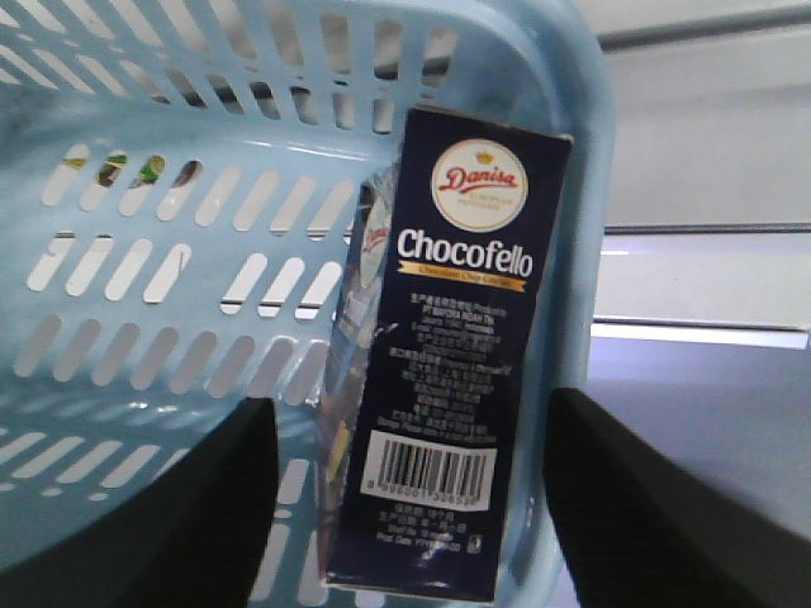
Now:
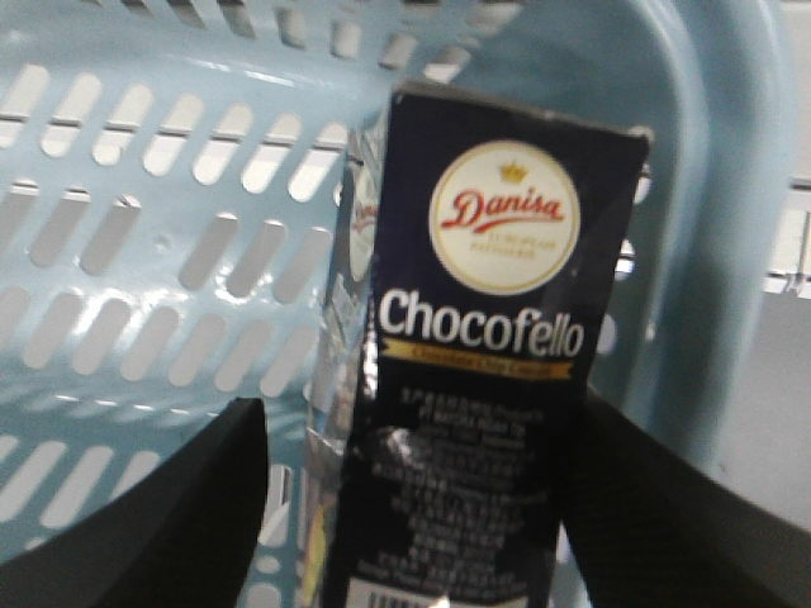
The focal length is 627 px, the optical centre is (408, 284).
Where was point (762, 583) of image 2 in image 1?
on the gripper
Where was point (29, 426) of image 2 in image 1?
[92, 430]
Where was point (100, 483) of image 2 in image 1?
[149, 465]
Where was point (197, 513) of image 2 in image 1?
on the gripper
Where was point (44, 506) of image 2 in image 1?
[104, 476]
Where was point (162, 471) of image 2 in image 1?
on the gripper
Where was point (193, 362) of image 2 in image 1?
[227, 378]
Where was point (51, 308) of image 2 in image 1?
[117, 335]
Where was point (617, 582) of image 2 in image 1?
on the gripper
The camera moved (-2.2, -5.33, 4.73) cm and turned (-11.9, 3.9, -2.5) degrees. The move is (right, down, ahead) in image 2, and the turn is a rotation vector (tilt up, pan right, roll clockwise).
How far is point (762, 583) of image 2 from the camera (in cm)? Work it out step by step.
In image 1: it moves with the camera, so can't triangulate
Depth by eye ~ 6.1 cm
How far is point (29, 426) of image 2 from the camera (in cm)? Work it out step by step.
In image 1: (92, 430)
Lens distortion: small
With the camera's turn undone = (92, 430) rotated by (11.9, -3.9, 2.5) degrees = (42, 285)
Shift in y = 285 - 426 = -141 px
Pixels from centre = 285 - 284 = 1 px
Depth = (focal length * move down - pixels from centre * move ahead) / shift = (627 * (-5.33) - 1 * 4.73) / (-141) = (-3341.91 - 4.73) / (-141) = -3346.64 / (-141) = 23.7 cm
